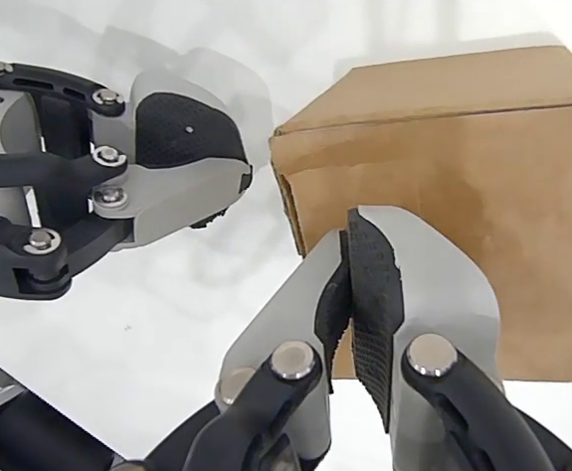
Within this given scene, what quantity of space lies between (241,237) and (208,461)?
179mm

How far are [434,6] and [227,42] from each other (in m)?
0.084

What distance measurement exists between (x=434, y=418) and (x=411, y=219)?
0.154ft

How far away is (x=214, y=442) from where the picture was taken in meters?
0.075

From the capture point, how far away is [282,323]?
10.1cm

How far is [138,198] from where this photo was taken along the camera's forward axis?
16.0 centimetres

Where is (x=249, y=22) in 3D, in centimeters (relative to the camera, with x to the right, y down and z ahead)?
(-1.5, -8.3, 19.3)

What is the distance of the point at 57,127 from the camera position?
175mm

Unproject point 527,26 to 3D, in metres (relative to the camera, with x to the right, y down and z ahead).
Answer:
(0.083, -0.074, 0.154)

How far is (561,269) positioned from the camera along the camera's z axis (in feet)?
0.350

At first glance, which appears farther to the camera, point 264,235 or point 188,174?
point 264,235

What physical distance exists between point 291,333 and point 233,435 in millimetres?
26

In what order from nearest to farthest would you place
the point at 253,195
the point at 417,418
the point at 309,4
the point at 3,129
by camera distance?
the point at 417,418 → the point at 3,129 → the point at 309,4 → the point at 253,195

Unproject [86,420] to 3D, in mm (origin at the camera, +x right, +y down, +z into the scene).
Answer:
(-147, 137, 385)

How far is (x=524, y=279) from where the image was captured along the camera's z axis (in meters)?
0.111

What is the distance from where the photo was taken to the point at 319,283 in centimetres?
10.9

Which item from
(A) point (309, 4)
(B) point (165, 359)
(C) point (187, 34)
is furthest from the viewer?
(B) point (165, 359)

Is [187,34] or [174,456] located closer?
[174,456]

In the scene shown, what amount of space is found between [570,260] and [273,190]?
0.146 meters

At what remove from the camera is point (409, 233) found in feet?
0.341

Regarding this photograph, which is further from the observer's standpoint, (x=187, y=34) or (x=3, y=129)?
(x=187, y=34)

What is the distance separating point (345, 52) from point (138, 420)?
29.8 centimetres

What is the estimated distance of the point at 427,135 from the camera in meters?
0.106
